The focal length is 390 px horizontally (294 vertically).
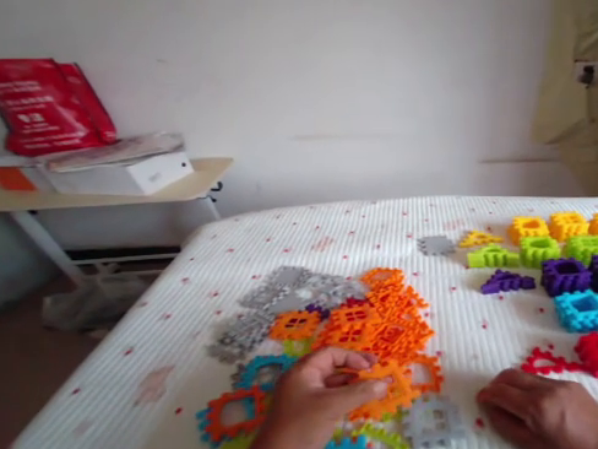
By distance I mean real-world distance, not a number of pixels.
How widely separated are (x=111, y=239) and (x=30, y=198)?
468 mm

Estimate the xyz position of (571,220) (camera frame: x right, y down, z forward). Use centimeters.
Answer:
(43.3, -0.8, 52.8)

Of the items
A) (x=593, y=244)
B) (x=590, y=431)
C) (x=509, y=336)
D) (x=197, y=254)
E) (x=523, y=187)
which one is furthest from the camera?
(x=523, y=187)

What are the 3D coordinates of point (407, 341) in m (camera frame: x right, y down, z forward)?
(0.122, 0.176, 0.424)

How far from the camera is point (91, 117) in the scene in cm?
144.4

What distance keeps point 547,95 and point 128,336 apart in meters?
1.345

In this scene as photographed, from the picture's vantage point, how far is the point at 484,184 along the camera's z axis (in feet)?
4.353

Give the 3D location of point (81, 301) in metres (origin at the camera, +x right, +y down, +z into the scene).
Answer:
(-0.667, 0.332, 1.559)

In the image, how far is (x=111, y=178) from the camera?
49.57 inches

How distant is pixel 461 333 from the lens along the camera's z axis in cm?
42.9

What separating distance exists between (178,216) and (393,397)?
1.596 metres

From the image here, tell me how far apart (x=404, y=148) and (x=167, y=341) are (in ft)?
3.788

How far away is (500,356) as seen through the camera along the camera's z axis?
383 mm

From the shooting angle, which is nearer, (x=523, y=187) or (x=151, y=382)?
(x=151, y=382)

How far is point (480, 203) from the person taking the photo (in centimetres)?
71.1

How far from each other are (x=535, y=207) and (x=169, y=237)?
5.314 ft

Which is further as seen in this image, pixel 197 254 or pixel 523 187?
pixel 523 187

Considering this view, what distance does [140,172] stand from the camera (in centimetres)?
124.9

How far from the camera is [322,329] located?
1.576 feet

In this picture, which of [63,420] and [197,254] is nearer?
[63,420]

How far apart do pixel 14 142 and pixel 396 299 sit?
4.617 feet

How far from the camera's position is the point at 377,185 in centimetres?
150.0

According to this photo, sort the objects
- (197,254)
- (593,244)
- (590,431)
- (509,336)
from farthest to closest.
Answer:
(197,254) > (593,244) > (509,336) > (590,431)
